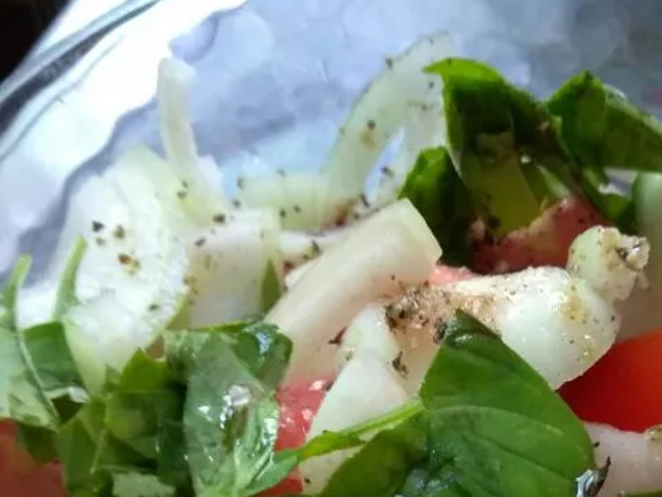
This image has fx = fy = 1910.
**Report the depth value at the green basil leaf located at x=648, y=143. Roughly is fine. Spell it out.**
Twenty-eight centimetres.

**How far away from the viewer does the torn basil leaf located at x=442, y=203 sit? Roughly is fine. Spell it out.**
Thirty centimetres.

